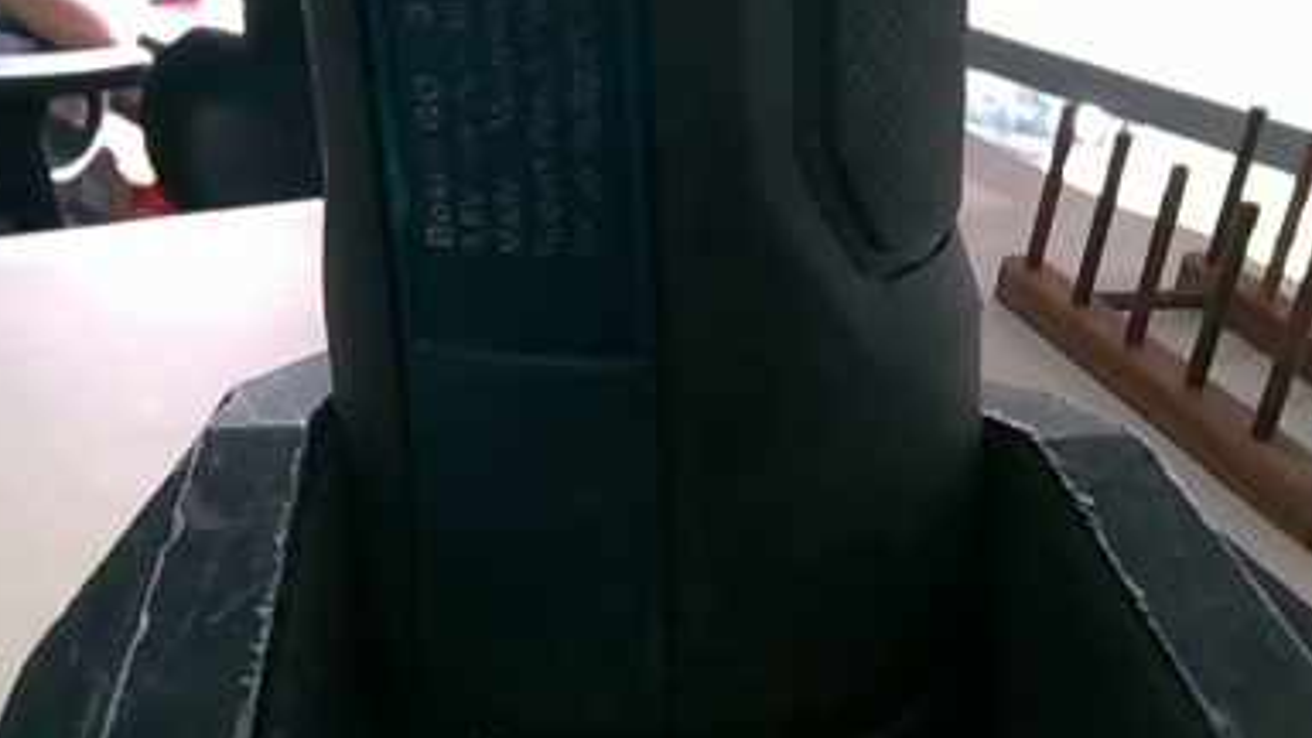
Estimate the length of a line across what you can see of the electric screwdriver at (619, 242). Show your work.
Real size: about 3.3 cm
Edges: (326, 247), (951, 238)
Size in pixels = sqrt((951 - 326)^2 + (247 - 238)^2) = 625 px
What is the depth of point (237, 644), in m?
0.063
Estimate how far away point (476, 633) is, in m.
0.073
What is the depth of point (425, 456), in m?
0.071
